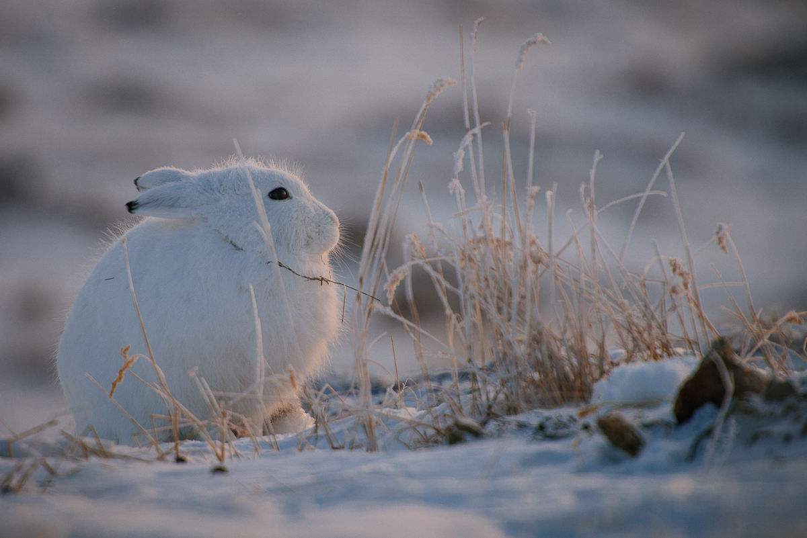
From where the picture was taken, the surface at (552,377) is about 59.2 centimetres away.
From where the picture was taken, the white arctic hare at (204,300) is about 79.8 centimetres away.
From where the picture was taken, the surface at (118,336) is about 78.6 centimetres away.
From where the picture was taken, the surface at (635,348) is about 62.0 centimetres away.
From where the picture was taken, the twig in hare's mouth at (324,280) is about 81.0 centimetres away.
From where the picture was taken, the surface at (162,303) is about 78.7 centimetres away.
